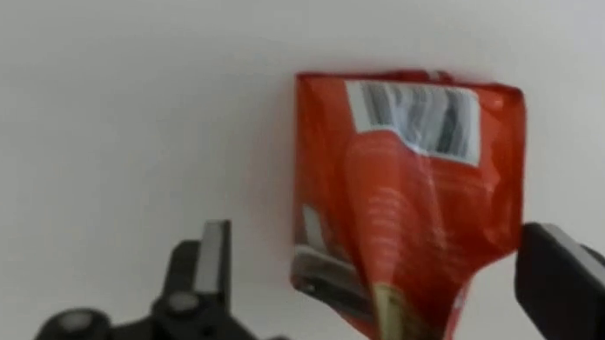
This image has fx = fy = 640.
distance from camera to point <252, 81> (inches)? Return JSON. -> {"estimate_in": 7.5}
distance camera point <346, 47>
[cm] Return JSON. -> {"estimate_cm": 18.6}
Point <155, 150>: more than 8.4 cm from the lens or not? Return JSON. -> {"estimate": true}
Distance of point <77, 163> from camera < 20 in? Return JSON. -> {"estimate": true}
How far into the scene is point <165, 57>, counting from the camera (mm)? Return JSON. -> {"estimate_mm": 184}
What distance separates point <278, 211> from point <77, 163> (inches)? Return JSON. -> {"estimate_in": 2.8}
